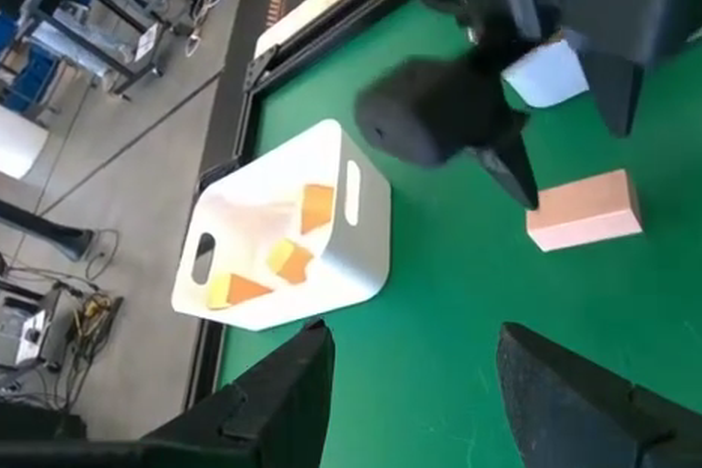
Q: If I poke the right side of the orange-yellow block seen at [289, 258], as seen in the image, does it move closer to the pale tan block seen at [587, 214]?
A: no
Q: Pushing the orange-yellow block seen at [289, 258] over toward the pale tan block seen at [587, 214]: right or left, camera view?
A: right
